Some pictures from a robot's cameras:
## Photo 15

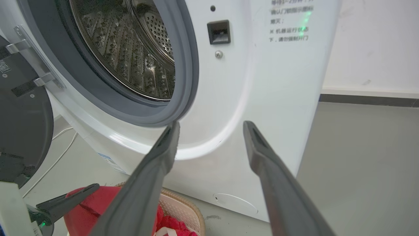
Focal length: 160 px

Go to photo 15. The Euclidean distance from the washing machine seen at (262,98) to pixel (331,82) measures 71.7 centimeters.
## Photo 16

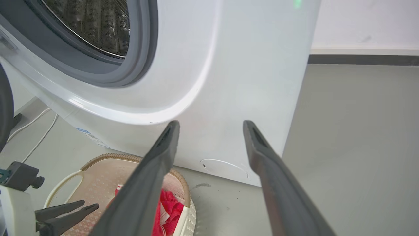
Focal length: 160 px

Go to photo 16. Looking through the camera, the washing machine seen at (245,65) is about 15.3 centimeters away.
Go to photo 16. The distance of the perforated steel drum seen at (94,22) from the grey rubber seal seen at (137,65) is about 43.1 centimeters.
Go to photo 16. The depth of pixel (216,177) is 46.3 centimeters.
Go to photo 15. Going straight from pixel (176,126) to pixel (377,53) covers 82.5 centimeters.
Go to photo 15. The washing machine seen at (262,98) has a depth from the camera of 17.7 centimeters.
